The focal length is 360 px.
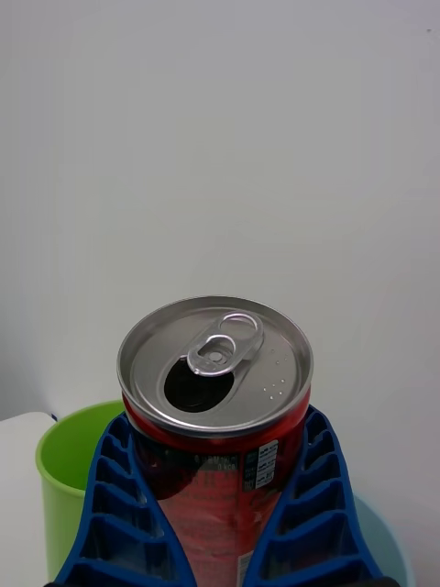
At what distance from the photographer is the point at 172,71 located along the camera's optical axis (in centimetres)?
46.7

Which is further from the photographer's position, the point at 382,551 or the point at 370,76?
the point at 370,76

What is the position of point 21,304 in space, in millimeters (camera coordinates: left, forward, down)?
(470, 864, 19)

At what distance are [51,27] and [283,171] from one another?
56.0cm

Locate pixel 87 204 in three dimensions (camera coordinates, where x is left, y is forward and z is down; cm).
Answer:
(22.3, 62.3, -16.0)

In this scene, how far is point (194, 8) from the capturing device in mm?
430

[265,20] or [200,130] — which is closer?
[265,20]

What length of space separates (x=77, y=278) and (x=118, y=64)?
36.2 centimetres

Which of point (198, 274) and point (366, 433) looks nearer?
point (366, 433)

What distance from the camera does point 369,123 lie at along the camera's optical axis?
32.1 cm

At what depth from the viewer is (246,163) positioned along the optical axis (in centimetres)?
41.3

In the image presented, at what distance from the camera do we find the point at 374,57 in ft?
1.022

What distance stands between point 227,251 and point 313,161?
142 mm

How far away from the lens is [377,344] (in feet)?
1.127

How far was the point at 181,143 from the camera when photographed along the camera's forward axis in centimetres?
47.2

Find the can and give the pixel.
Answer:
[218, 431]

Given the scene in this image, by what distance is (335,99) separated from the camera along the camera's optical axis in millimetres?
337

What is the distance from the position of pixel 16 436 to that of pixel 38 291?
0.992ft
